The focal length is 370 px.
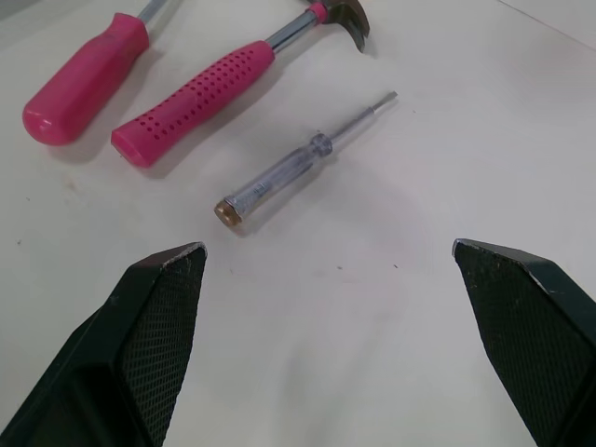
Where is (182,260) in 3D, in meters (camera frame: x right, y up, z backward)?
(-0.027, -0.009, -0.086)

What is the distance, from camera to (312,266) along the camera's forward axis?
165 millimetres

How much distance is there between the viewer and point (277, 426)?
0.436 feet

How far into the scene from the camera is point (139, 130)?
0.172 metres

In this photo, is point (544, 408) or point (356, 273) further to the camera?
point (356, 273)

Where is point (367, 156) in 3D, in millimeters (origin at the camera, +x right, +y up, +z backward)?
(37, 35, -194)

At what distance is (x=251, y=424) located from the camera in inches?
5.16

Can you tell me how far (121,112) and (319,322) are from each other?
0.146 meters

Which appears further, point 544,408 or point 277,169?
point 277,169

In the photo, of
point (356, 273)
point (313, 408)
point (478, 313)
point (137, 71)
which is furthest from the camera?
point (137, 71)

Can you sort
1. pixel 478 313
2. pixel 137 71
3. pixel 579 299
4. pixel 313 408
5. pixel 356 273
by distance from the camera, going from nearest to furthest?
pixel 579 299 < pixel 478 313 < pixel 313 408 < pixel 356 273 < pixel 137 71

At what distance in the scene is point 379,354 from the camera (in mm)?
148

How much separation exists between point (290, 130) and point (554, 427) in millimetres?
165

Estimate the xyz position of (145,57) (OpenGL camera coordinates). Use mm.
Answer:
(-86, 94, -205)

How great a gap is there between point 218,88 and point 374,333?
143mm

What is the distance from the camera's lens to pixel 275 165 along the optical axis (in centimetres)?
17.9

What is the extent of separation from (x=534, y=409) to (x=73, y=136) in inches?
7.91

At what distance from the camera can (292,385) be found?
0.461ft

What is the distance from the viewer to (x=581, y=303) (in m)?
0.063

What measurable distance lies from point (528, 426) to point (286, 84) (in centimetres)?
19.0

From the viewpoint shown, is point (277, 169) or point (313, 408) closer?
point (313, 408)

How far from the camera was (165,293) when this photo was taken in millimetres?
73

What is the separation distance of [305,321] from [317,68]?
14.7 cm
